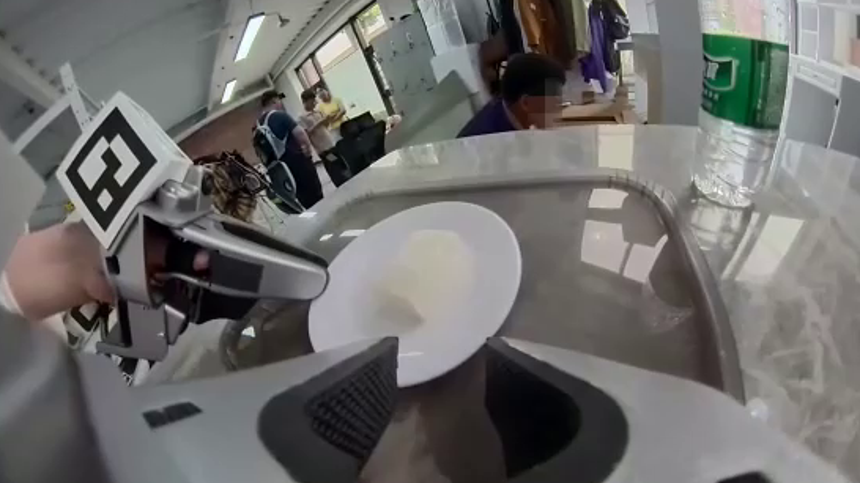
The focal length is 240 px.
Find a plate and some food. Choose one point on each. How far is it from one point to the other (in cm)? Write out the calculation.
Plate: pixel (344, 315), depth ≈ 15.9 cm
Food: pixel (427, 276), depth ≈ 17.1 cm
Offset in the image plane ≈ 6.6 cm
Depth offset = 17.1 - 15.9 = 1.2 cm
Total distance = √(offset in the image plane² + depth offset²) = √(6.6² + 1.2²) = 6.7 cm
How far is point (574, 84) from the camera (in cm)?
203.1
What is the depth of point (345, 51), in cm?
357.6
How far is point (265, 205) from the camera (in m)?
1.840
